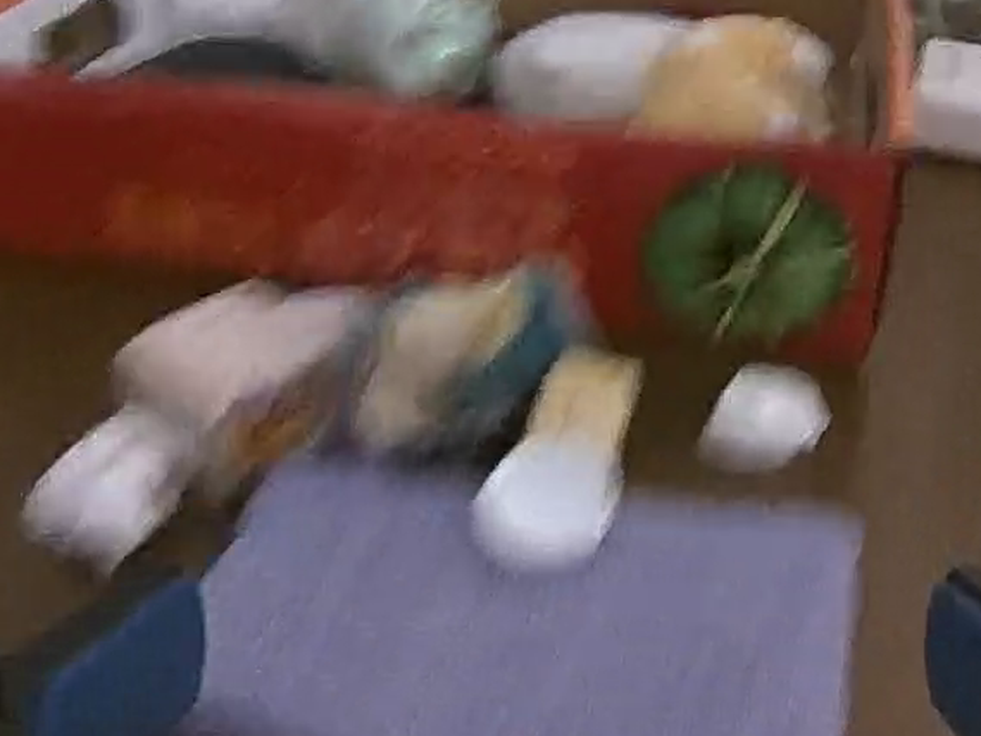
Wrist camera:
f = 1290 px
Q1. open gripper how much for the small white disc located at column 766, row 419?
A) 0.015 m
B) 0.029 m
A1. B)

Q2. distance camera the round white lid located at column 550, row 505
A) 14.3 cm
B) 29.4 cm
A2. B)

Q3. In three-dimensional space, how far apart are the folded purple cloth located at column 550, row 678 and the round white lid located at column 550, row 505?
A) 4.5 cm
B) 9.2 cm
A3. A)

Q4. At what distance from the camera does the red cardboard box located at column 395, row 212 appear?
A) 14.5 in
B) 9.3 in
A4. A)

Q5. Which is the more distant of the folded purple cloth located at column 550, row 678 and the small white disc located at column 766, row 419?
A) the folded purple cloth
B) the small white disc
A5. B)

